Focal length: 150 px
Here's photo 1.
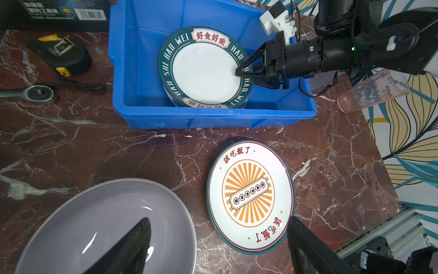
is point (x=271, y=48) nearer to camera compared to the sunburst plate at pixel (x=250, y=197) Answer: yes
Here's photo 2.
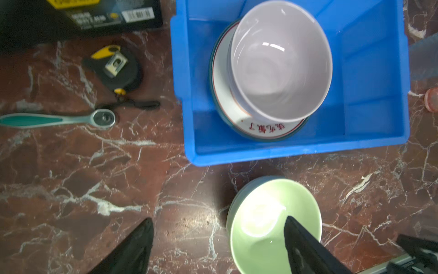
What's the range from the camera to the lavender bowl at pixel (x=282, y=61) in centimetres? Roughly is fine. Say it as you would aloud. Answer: twenty-six centimetres
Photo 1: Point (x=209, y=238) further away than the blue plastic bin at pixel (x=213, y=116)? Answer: yes
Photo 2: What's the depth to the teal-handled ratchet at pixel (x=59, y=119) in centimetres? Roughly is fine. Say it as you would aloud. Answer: twenty-three centimetres
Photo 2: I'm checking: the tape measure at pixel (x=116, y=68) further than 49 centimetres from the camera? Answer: no
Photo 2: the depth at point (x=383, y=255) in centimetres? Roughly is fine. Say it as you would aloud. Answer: thirty-seven centimetres
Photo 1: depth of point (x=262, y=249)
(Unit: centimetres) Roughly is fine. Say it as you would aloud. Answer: twenty-nine centimetres
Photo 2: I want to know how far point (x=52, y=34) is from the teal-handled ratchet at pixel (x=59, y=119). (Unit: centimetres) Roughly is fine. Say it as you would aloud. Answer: eleven centimetres
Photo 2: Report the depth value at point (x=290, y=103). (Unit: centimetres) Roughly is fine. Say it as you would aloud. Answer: twenty-five centimetres
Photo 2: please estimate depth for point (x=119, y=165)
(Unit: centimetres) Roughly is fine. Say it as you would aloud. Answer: twenty-five centimetres
